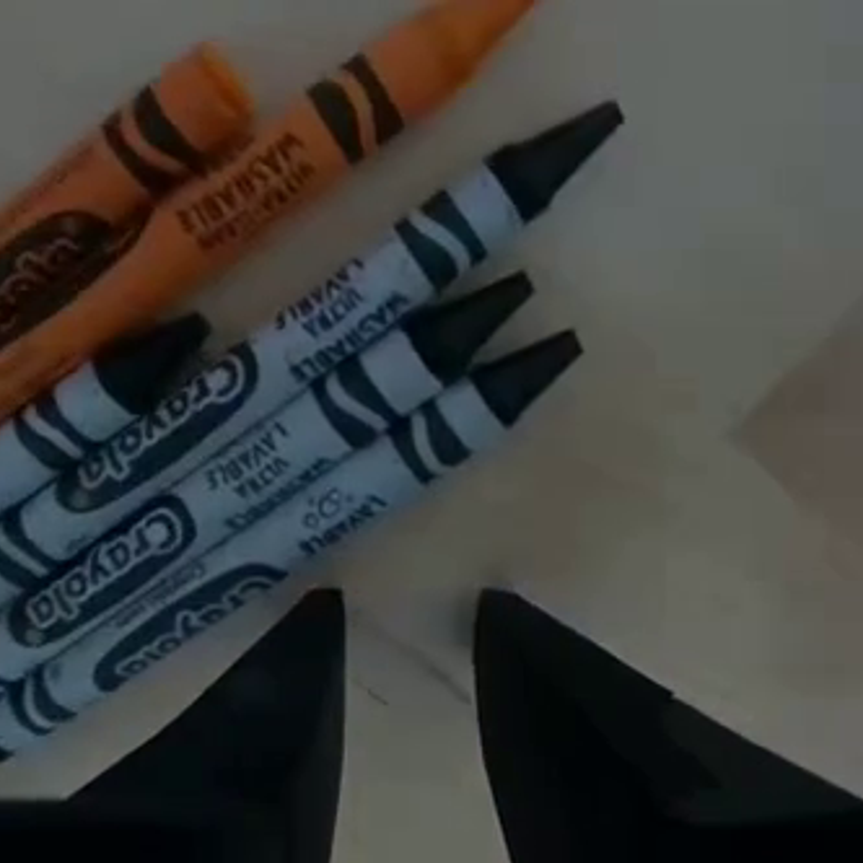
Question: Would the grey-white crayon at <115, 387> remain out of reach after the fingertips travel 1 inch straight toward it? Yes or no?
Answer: yes

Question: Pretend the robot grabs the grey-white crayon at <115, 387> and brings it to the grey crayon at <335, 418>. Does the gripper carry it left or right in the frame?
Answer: right

